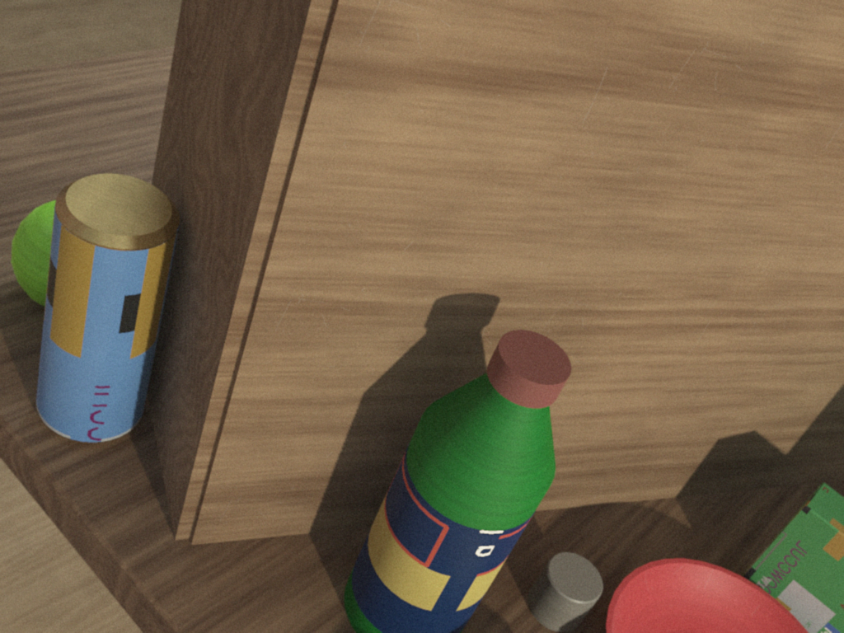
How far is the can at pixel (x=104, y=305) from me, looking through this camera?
437 mm.
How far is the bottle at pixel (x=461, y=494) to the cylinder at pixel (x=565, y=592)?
130 mm.
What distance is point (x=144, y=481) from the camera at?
492 mm.
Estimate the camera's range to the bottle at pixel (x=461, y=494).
389 mm.
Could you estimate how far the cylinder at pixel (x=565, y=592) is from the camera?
486 mm.
